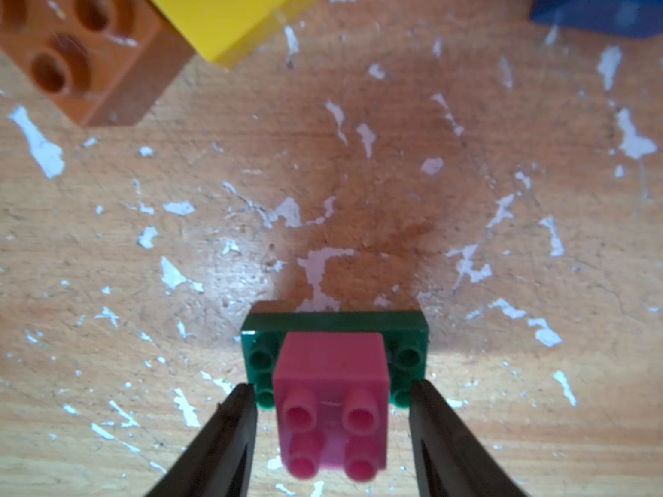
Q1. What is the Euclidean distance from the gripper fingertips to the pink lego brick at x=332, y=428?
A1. approx 0.016 m

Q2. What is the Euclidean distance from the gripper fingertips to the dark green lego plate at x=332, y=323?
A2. approx 0.022 m

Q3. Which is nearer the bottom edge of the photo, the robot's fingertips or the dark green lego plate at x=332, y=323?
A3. the robot's fingertips

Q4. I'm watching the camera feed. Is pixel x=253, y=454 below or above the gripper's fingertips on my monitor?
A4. below

